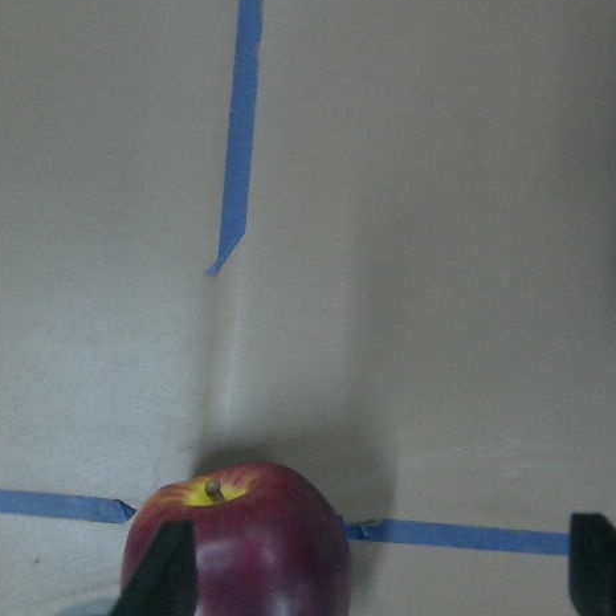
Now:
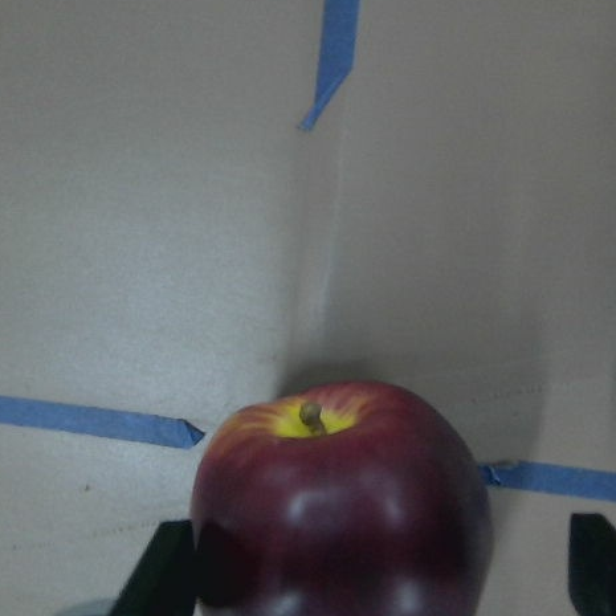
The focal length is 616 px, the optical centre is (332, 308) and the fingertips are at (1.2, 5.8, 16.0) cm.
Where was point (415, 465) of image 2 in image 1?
[284, 523]
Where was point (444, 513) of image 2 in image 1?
[306, 558]
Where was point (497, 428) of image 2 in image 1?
[364, 494]
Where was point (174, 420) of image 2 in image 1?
[110, 500]
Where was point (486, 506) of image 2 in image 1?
[347, 553]
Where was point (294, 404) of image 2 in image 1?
[202, 482]
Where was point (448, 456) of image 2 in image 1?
[309, 515]
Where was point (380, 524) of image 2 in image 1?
[258, 568]
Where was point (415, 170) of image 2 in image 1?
[294, 304]
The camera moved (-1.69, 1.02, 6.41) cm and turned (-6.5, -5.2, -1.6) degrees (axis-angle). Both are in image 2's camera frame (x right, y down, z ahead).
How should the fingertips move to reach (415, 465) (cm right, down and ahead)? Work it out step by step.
In image 1: (284, 523)
Lens distortion: small
Without the rotation = (284, 523) rotated by (6.5, 5.2, 1.6) degrees = (336, 446)
Shift in x = 336 − 415 = -79 px
Pixels from centre = 336 − 332 = 4 px
Depth = (focal length × move right − pixels from centre × move ahead) ÷ shift = (616 × (-1.69) − 4 × 6.41) ÷ (-79) = (-1041.04 − 25.64) ÷ (-79) = -1066.68 ÷ (-79) = 13.5 cm
Right of the camera = (x − centre x) × depth ÷ focal length = (415 − 332) × 13.5 ÷ 616 = 1.8 cm
Down from the camera = (y − centre y) × depth ÷ focal length = (465 − 308) × 13.5 ÷ 616 = 3.4 cm
Offset = (right, down, depth) − fingertips = (1.8, 3.4, 13.5) − (1.2, 5.8, 16.0) = (0.6, -2.4, -2.5) cm
Is that point where the fingertips would close? no
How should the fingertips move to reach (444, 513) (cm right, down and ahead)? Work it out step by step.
In image 1: (306, 558)
Lens distortion: small
Without the rotation = (306, 558) rotated by (6.5, 5.2, 1.6) degrees = (356, 480)
Shift in x = 356 − 444 = -88 px
Pixels from centre = 356 − 332 = 24 px
Depth = (focal length × move right − pixels from centre × move ahead) ÷ shift = (616 × (-1.69) − 24 × 6.41) ÷ (-88) = (-1041.04 − 153.84) ÷ (-88) = -1194.88 ÷ (-88) = 13.6 cm
Right of the camera = (x − centre x) × depth ÷ focal length = (444 − 332) × 13.6 ÷ 616 = 2.5 cm
Down from the camera = (y − centre y) × depth ÷ focal length = (513 − 308) × 13.6 ÷ 616 = 4.5 cm
Offset = (right, down, depth) − fingertips = (2.5, 4.5, 13.6) − (1.2, 5.8, 16.0) = (1.3, -1.3, -2.4) cm
Is that point where the fingertips would close? maybe
